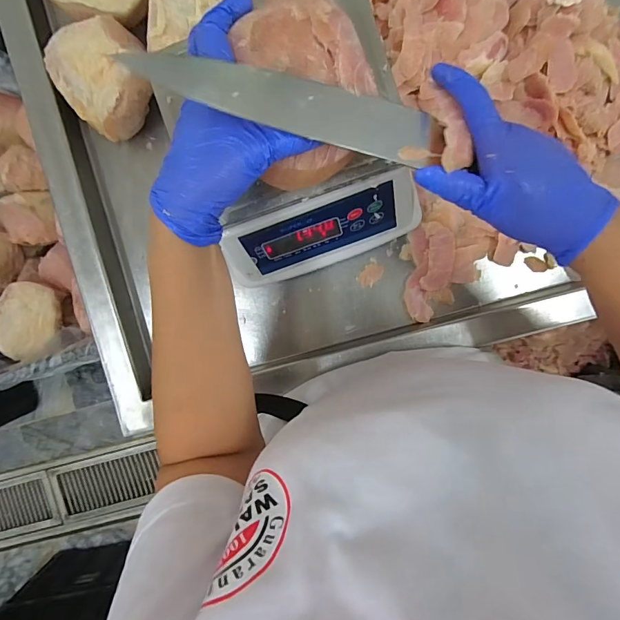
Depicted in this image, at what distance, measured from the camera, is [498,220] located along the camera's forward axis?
295 mm

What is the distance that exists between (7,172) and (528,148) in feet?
2.706

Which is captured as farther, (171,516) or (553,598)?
(171,516)

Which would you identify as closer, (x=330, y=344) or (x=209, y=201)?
(x=209, y=201)

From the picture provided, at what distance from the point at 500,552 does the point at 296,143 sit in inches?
9.46

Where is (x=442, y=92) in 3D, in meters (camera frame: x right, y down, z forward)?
(0.103, -0.169, 0.310)

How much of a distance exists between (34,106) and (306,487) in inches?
20.90

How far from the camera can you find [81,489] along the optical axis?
1.497 m

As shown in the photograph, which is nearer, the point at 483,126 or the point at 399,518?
the point at 399,518

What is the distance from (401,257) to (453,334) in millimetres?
114

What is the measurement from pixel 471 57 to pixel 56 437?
5.446 ft

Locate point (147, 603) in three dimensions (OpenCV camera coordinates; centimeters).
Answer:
(-8.9, 16.0, 22.8)

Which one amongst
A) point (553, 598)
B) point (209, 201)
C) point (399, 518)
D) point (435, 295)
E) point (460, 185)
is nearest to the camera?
point (553, 598)

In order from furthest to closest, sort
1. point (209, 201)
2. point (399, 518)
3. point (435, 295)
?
point (435, 295) > point (209, 201) > point (399, 518)

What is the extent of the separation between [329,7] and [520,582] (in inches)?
13.11

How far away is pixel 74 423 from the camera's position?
1395mm

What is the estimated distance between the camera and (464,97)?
0.974 ft

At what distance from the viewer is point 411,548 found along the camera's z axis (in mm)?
189

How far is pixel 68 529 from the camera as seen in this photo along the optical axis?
1.475m

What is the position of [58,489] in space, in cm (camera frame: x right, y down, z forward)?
(-89.3, 63.2, 145.1)

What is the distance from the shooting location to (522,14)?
44.9 centimetres

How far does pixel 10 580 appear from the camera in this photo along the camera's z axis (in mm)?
1469

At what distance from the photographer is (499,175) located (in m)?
0.279
